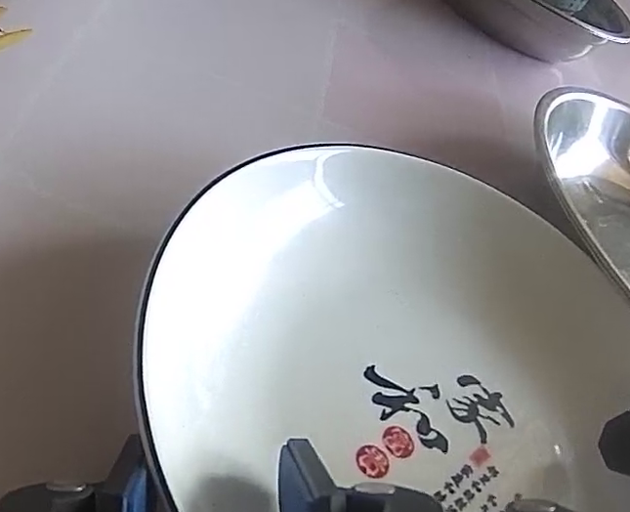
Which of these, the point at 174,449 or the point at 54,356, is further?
the point at 54,356

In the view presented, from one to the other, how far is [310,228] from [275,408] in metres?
0.054

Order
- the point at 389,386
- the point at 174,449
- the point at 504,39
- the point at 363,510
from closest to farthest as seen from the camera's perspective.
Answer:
the point at 363,510 < the point at 174,449 < the point at 389,386 < the point at 504,39

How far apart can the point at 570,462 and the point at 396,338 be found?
0.067m

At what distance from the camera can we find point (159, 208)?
22.6 cm

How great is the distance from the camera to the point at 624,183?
0.363 m

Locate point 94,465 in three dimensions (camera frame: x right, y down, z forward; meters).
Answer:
(-0.051, 0.050, 0.161)

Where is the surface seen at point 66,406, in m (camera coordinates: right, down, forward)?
(-0.060, 0.037, 0.169)

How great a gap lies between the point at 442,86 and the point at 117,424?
263mm

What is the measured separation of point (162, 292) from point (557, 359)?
0.427 ft

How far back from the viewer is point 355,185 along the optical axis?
0.215 metres

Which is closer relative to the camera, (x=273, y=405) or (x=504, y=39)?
(x=273, y=405)

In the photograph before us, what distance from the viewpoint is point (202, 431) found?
157 mm

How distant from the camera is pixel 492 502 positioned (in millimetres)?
188

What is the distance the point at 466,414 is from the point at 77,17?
21.4 cm

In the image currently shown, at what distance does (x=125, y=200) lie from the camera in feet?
0.728

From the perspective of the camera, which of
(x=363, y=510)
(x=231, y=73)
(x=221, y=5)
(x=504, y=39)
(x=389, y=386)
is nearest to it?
(x=363, y=510)

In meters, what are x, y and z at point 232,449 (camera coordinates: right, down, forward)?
(-0.018, 0.044, 0.161)

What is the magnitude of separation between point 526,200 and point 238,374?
7.85 inches

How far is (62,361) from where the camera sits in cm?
17.6

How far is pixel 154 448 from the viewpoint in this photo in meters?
0.131

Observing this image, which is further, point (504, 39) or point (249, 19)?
point (504, 39)

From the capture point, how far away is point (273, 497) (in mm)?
160
